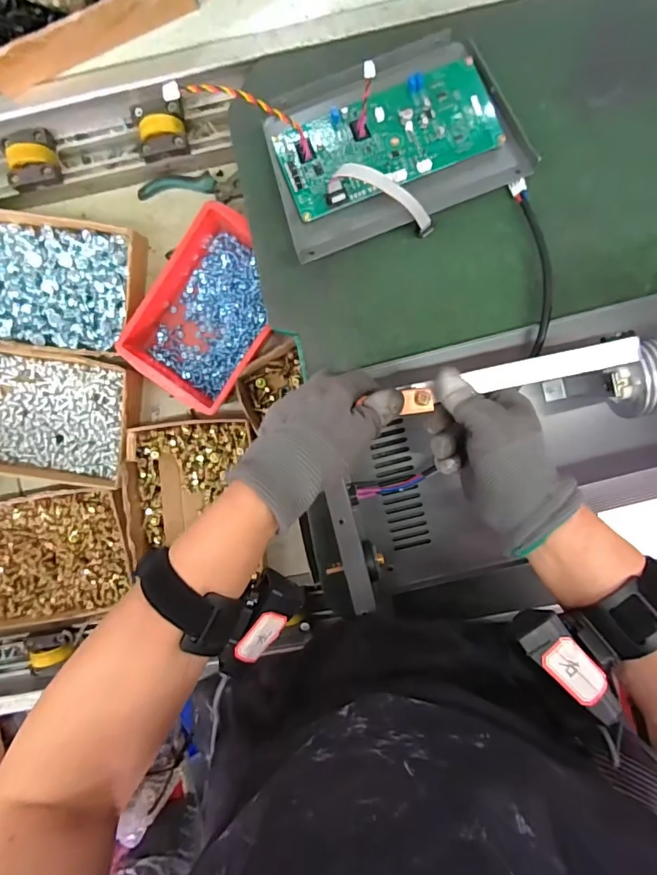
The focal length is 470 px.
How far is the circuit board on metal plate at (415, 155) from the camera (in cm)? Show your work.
Opposite edges: (280, 197), (508, 104)
Actual size ≈ 22.8 cm
Size in pixels = √((508 - 280)² + (197 - 104)²) = 246 px
Distance = focal length × actual size / size in pixels = 470 × 22.8 / 246 = 43.6 cm
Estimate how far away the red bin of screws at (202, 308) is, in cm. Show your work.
Opposite edges: (246, 219), (145, 377)
Actual size ≈ 21.6 cm
Size in pixels = √((246 - 145)² + (377 - 219)²) = 188 px
Distance = focal length × actual size / size in pixels = 470 × 21.6 / 188 = 54.0 cm
